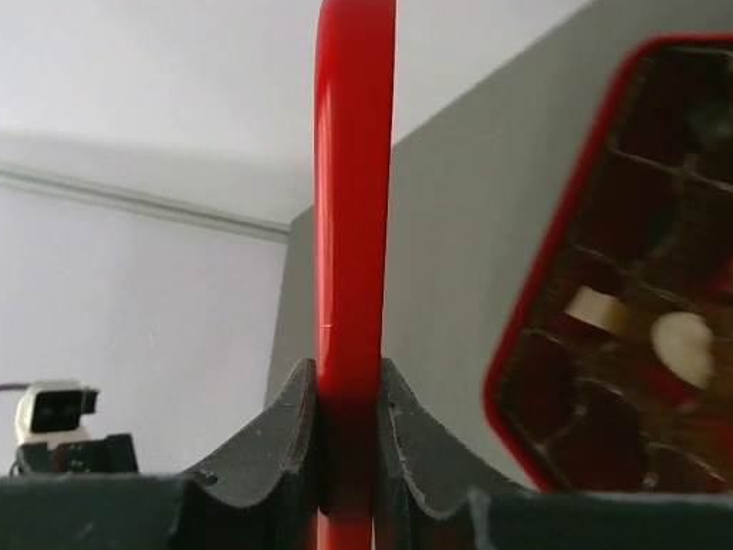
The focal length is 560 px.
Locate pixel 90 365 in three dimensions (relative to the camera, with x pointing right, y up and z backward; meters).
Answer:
(-0.454, -0.149, -0.902)

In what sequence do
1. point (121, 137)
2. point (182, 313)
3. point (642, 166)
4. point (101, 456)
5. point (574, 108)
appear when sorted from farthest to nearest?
point (182, 313), point (121, 137), point (101, 456), point (574, 108), point (642, 166)

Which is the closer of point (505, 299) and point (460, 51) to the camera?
point (505, 299)

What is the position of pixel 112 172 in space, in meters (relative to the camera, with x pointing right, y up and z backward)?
(-0.392, 0.158, -0.860)

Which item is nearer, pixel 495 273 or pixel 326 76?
pixel 326 76

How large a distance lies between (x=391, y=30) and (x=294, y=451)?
6.8 centimetres

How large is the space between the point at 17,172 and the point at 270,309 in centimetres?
46.4

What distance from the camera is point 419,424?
0.10 meters

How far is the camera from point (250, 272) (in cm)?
101.9

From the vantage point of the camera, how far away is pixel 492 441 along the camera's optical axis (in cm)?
35.7

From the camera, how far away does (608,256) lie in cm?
24.6

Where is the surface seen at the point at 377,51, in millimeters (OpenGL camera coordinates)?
(2, 36, -90)

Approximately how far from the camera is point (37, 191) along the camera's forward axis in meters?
0.90

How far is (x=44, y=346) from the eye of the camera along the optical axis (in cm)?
88.1

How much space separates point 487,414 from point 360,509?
16.9 cm

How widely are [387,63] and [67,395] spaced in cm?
50.1

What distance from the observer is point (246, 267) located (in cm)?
101.6

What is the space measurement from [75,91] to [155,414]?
552 mm

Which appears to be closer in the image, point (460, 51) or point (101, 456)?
point (460, 51)

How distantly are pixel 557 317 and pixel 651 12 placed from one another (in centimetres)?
18.4

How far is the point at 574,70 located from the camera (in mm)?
358

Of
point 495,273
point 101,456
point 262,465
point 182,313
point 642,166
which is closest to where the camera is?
point 262,465

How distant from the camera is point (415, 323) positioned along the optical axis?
487 mm
